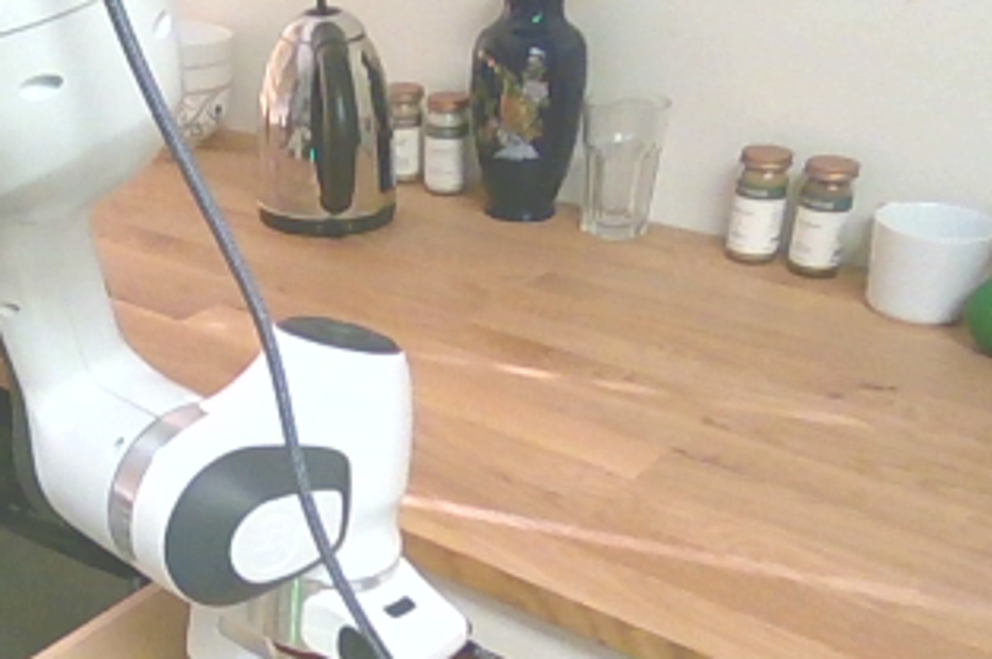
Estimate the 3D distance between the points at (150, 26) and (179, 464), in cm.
20.3
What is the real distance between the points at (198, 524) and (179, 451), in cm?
3.9
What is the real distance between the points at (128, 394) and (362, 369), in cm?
12.2
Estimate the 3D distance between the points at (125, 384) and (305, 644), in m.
0.173
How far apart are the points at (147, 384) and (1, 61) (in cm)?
23.5
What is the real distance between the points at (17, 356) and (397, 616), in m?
0.243
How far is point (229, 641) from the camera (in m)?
0.773
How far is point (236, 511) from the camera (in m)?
0.581
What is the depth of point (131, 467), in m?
0.604
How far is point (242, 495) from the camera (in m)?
0.581
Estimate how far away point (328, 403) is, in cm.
62.5
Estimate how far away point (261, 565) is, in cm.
60.1
